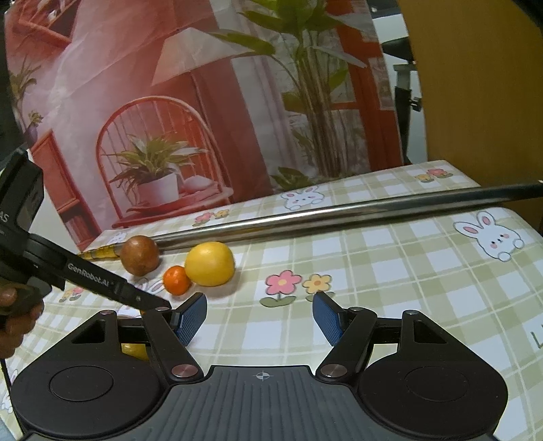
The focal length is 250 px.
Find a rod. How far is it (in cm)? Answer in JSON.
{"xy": [304, 222], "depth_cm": 33.7}
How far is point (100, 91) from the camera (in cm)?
55.6
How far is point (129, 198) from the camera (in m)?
0.755
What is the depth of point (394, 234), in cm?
28.3
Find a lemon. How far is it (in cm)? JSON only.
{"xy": [210, 265], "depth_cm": 28.5}
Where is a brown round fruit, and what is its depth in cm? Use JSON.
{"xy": [140, 254], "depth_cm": 35.7}
